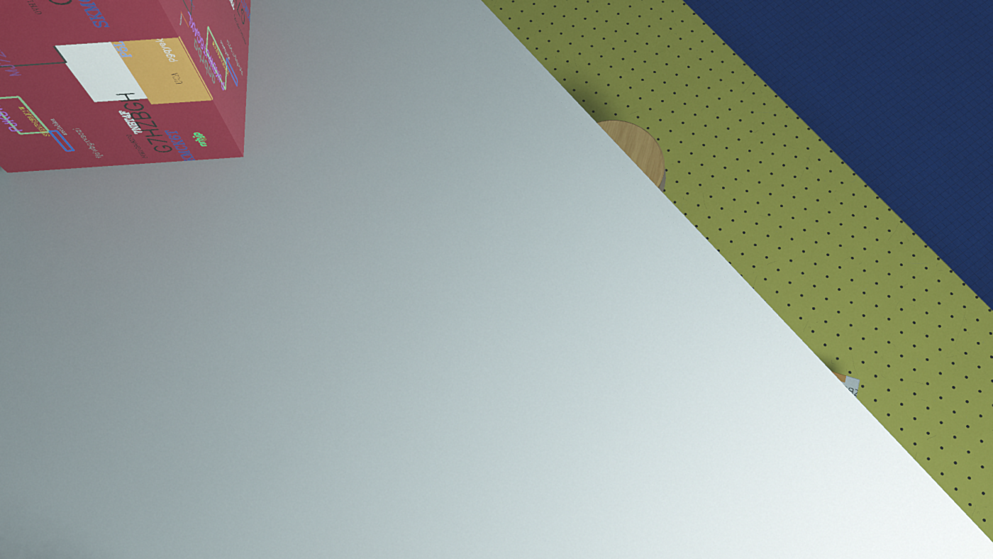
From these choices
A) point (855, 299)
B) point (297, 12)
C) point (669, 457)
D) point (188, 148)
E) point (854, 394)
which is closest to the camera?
point (669, 457)

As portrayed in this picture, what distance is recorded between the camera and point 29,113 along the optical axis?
10.33 inches

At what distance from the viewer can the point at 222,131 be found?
0.909 feet

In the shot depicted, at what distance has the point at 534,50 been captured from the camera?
0.96 m

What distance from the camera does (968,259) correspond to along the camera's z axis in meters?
1.51

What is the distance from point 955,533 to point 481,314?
139 millimetres

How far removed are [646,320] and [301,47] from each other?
0.472ft

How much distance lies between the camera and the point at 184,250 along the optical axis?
28.0 centimetres

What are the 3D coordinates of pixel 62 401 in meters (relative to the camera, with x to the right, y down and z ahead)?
(-0.122, 0.034, 0.263)

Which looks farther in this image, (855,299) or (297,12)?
(855,299)

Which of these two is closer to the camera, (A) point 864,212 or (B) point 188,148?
(B) point 188,148

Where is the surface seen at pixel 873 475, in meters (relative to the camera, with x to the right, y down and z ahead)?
(0.101, 0.052, 0.250)

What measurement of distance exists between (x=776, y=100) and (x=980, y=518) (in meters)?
0.43

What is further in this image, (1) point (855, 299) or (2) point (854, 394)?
(1) point (855, 299)

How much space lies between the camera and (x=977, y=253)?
151.4 centimetres

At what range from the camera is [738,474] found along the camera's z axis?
251 mm

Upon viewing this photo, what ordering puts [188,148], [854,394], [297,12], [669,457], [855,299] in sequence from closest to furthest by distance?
[669,457] < [188,148] < [297,12] < [854,394] < [855,299]

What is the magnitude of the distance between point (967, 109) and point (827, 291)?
0.97m

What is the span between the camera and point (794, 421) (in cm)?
25.6

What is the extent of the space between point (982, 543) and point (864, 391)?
0.61 metres

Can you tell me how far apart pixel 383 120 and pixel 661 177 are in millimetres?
468

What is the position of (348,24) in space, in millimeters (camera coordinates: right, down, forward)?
(-49, -85, 311)

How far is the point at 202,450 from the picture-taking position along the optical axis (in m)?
0.26
